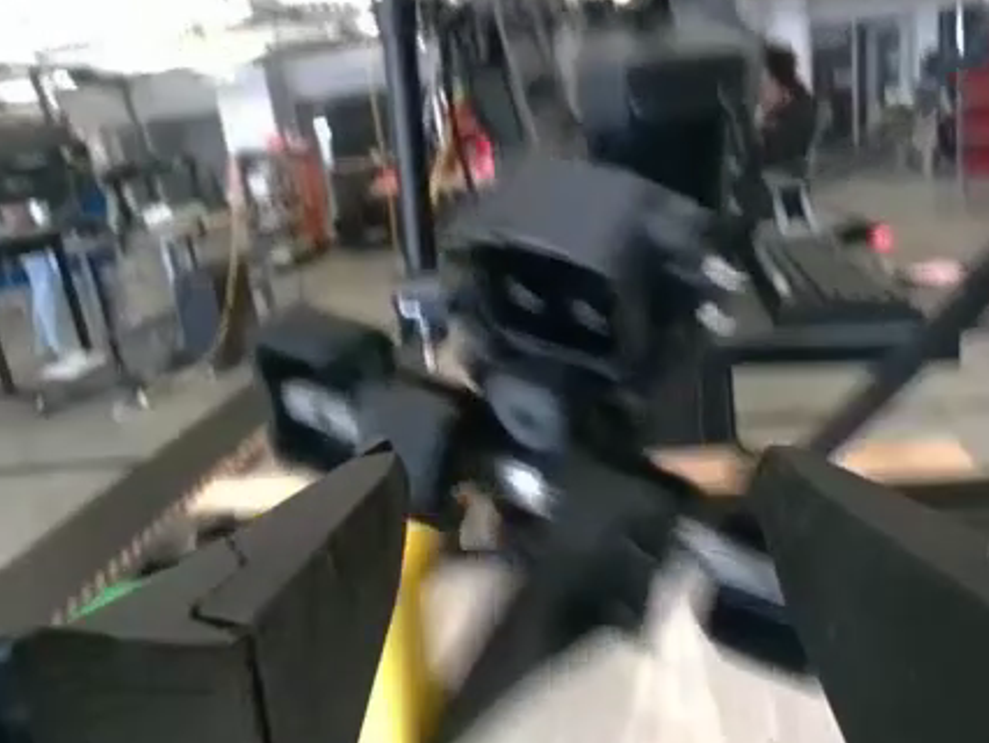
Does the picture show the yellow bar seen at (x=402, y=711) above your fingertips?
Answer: No.
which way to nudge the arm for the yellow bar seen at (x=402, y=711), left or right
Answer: Pretty sure it's left.
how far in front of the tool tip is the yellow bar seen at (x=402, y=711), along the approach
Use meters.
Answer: Roughly 0.023 meters.
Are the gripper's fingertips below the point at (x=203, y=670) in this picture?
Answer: No.
